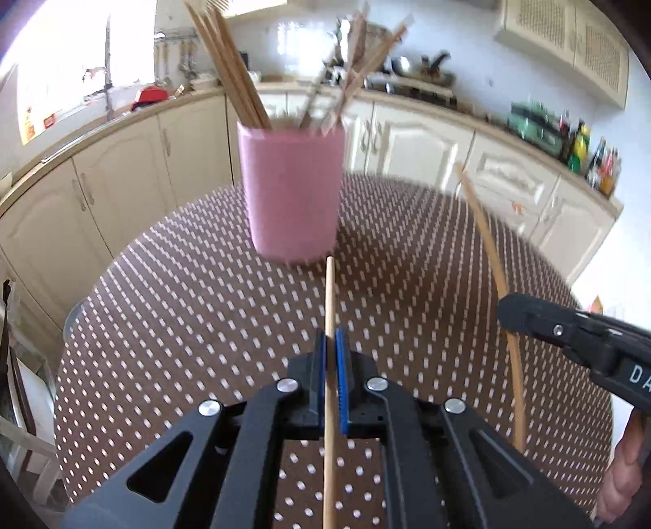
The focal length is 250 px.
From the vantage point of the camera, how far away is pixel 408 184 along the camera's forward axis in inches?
13.66

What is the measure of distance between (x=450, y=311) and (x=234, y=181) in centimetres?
147.1

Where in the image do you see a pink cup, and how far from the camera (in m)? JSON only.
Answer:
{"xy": [293, 191], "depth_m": 0.167}

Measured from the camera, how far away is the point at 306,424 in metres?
0.065

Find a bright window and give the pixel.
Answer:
(61,73)

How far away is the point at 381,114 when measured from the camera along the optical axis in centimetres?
80.0

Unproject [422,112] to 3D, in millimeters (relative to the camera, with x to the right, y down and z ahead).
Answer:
(338, -582, 726)

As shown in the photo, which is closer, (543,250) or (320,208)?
(320,208)

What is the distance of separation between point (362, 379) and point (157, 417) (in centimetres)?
13.5

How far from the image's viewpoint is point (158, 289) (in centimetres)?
18.1

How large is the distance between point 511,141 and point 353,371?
98.2 cm

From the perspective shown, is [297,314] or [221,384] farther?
[297,314]

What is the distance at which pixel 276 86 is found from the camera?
876 mm

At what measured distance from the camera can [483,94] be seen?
0.890 m

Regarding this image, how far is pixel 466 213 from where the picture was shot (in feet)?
1.010

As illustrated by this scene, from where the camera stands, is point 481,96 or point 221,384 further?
point 481,96

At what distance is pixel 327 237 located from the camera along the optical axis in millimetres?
211

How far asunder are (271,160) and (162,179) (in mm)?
1100

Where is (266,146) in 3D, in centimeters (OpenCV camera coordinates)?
(-4.0, -8.2, 14.4)
